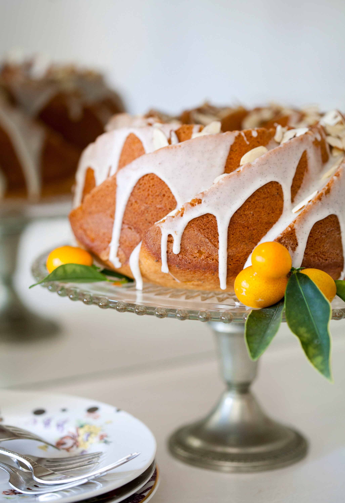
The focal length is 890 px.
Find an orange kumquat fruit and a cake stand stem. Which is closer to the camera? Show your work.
Orange kumquat fruit: at (258, 288), depth ~ 56.2 cm
Cake stand stem: at (236, 420), depth ~ 72.4 cm
Depths: 56.2 < 72.4
Closer: orange kumquat fruit
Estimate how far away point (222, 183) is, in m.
0.593
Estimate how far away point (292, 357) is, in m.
0.920
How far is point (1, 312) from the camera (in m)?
0.897
